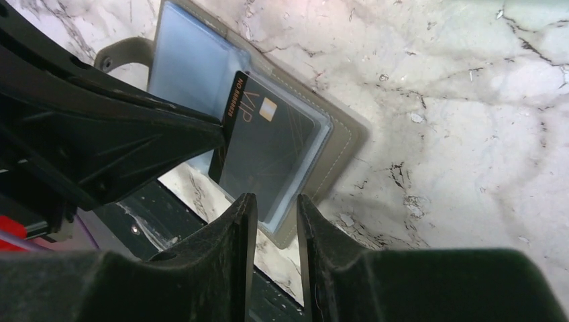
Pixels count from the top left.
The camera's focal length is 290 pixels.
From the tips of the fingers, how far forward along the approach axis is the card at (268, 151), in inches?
I'd say 1.4 inches.
